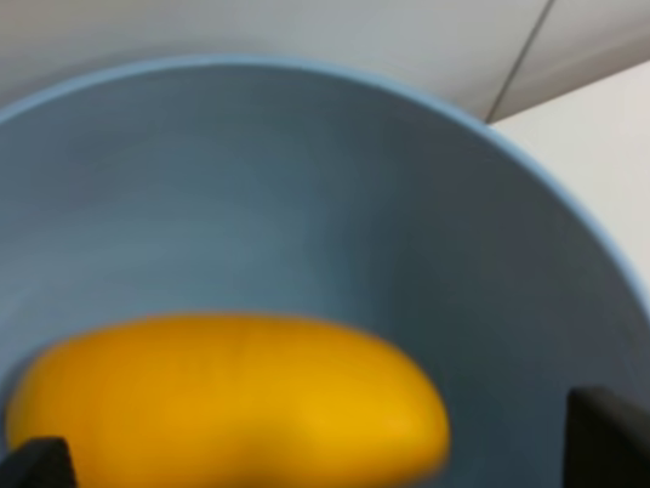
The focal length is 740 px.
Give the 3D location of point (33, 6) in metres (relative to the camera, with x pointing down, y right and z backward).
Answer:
(-0.055, -0.068, -0.172)

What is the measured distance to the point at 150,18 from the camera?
0.632ft

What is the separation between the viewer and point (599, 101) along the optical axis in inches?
12.17

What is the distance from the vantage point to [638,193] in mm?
290

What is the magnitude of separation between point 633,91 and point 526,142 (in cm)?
5.7

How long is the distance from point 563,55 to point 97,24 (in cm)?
21.0

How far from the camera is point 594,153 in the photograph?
0.296 metres

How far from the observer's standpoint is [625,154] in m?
0.298

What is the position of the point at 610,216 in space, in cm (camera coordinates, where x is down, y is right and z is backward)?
(-1.0, 10.7, -28.3)

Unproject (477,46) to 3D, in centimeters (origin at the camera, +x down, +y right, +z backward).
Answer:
(-7.5, 5.8, -28.4)

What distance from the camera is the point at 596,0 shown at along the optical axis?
0.298 m

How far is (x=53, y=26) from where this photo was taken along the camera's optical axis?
0.589ft

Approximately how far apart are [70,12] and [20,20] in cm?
1.2

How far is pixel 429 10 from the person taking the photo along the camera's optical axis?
0.820 feet

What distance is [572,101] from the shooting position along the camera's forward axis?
1.008 feet
